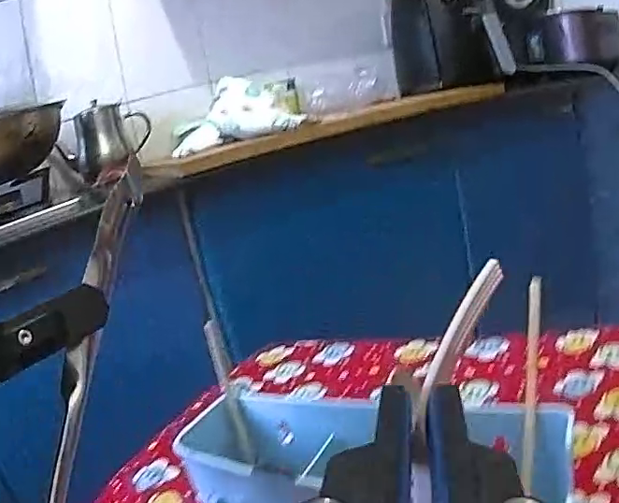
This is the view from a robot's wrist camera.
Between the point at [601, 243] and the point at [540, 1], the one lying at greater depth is the point at [540, 1].
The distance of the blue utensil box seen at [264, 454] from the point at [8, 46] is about 109.3 centimetres.
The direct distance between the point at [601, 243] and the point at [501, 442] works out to 112.8 centimetres.
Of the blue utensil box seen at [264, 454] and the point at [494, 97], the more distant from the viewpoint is the point at [494, 97].
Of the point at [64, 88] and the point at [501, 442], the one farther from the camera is the point at [64, 88].
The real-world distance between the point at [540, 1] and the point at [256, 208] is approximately 114.4 centimetres.
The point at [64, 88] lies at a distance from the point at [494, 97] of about 86.9 centimetres.
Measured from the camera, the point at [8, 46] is 104.0 centimetres away.
